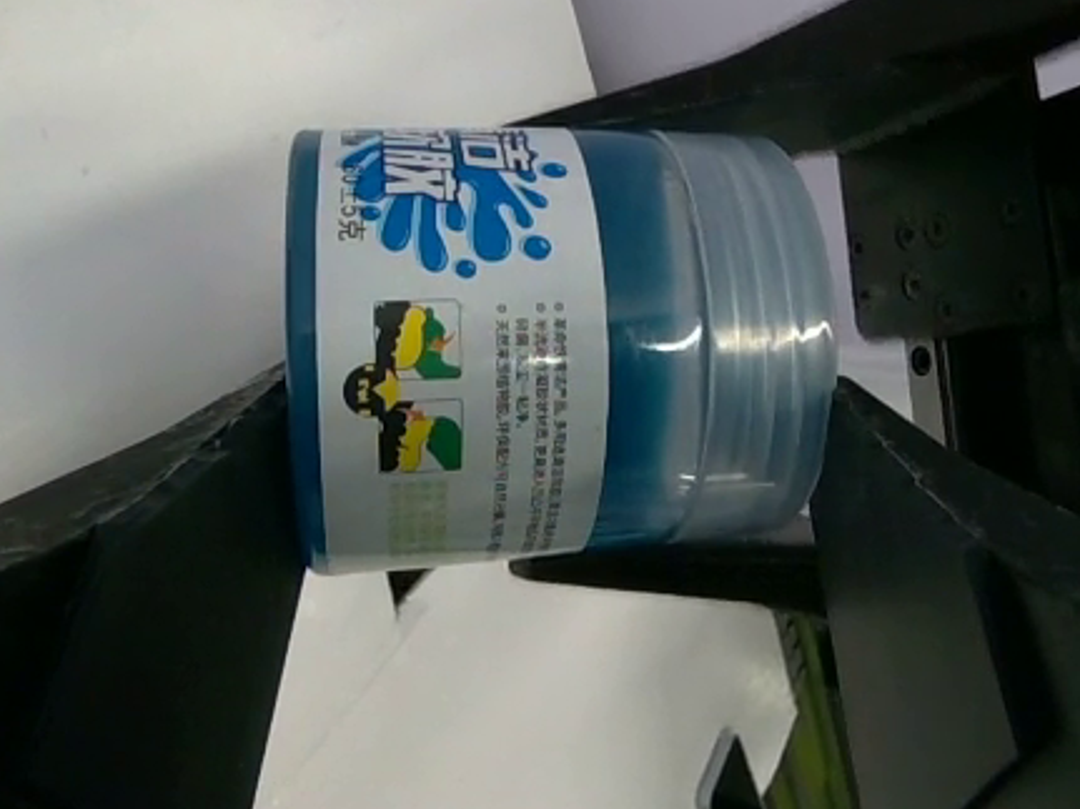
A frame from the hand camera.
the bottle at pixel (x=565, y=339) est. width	7 cm
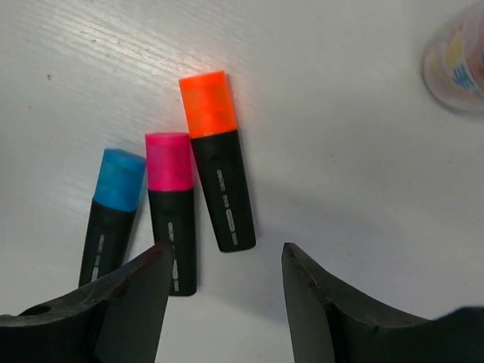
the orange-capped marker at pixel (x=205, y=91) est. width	3 cm
